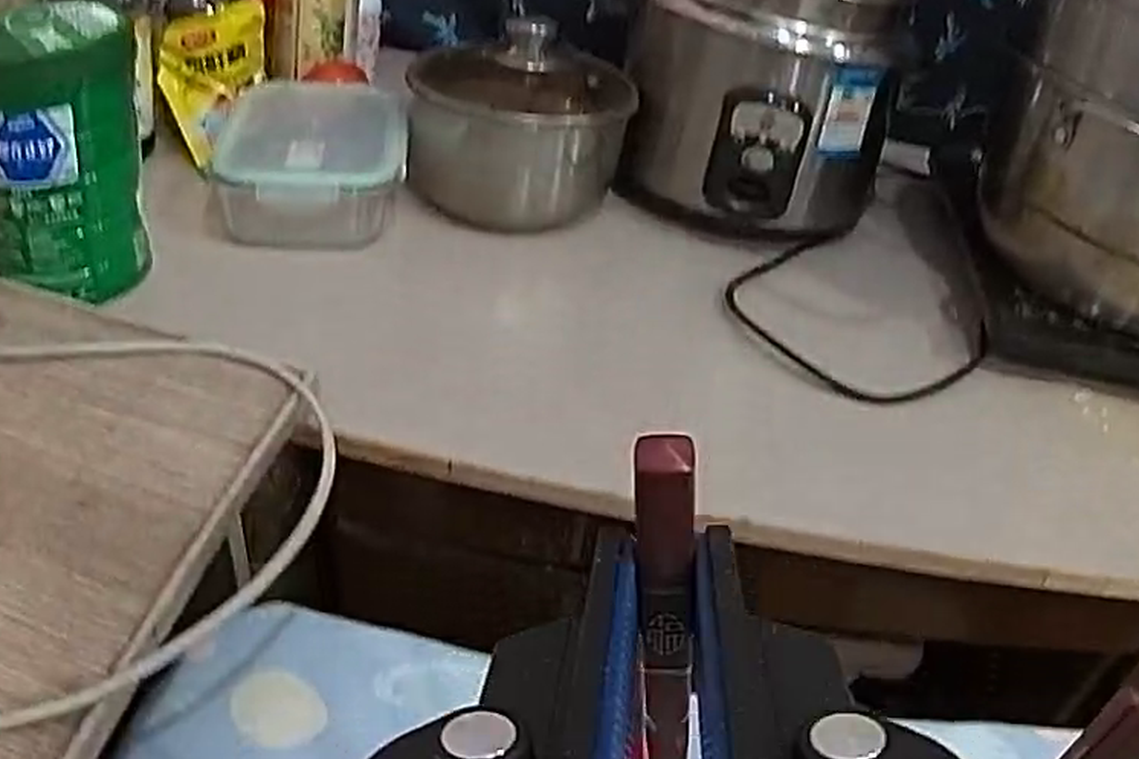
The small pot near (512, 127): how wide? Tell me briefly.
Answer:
Probably around 17.3 centimeters.
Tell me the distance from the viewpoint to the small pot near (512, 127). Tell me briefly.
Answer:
69.5 centimeters from the camera.
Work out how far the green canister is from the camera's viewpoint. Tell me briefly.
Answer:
46.2 centimeters, roughly.
